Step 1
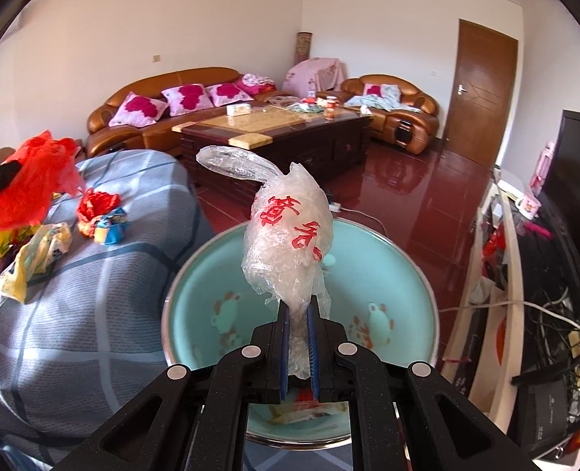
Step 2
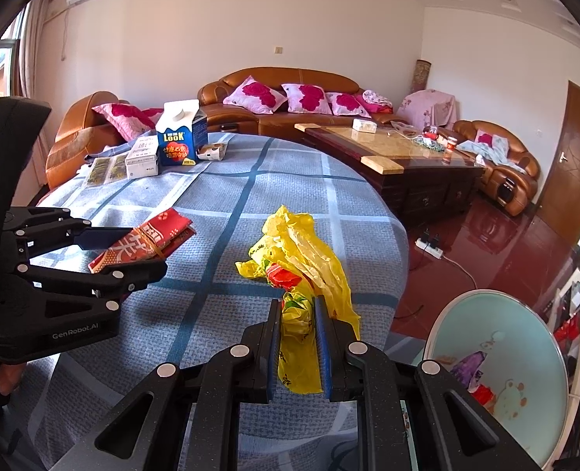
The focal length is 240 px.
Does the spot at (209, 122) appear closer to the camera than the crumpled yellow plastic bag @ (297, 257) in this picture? No
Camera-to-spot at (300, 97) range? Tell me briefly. The camera is 2.06 meters from the spot at (300, 97).
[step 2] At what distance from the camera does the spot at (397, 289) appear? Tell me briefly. The depth is 0.17 meters.
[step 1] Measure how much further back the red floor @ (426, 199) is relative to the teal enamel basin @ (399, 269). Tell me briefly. It's 1.32 meters farther away.
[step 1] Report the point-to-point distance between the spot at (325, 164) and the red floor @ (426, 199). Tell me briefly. Just about 0.79 meters.
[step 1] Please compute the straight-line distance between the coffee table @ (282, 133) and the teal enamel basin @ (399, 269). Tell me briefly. Approximately 0.99 meters.
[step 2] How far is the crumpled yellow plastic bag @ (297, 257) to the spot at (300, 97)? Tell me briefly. Best guess: 2.37 meters.
